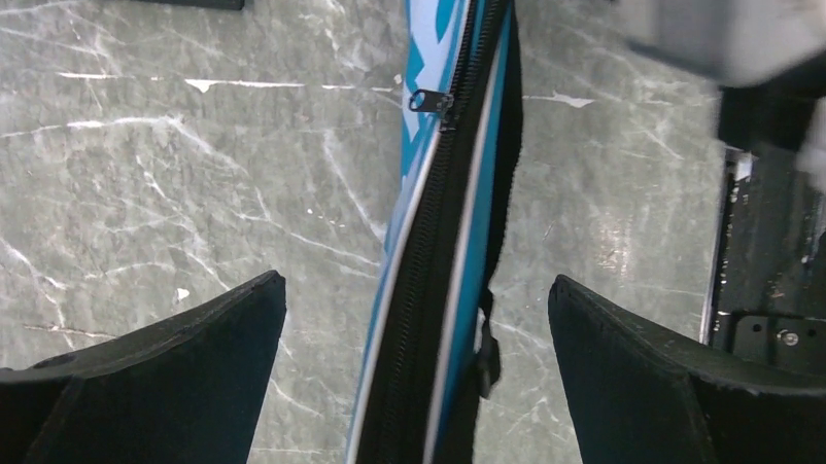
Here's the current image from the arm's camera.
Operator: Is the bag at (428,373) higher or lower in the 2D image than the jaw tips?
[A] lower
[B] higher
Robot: A
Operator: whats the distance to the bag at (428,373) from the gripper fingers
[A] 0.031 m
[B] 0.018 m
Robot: A
